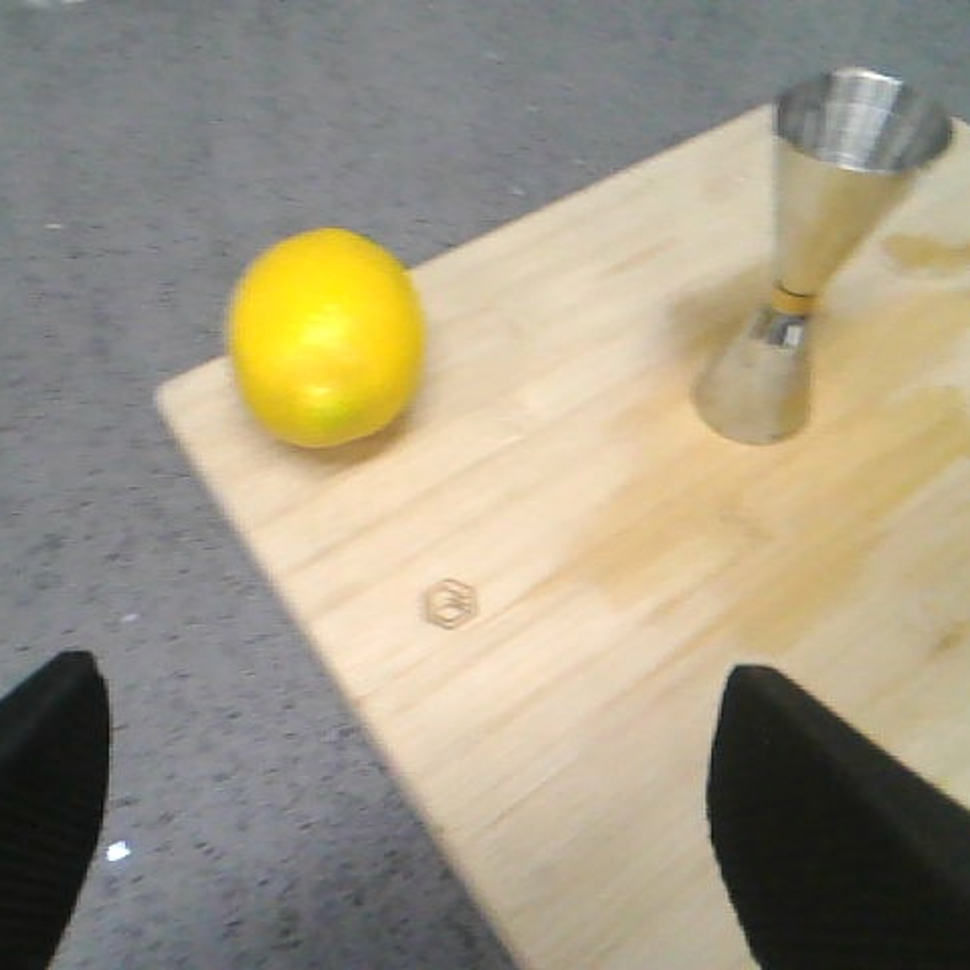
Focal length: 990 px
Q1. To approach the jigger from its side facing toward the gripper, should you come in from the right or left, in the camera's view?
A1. left

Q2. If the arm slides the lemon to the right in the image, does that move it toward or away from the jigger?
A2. toward

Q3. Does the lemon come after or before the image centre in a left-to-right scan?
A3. before

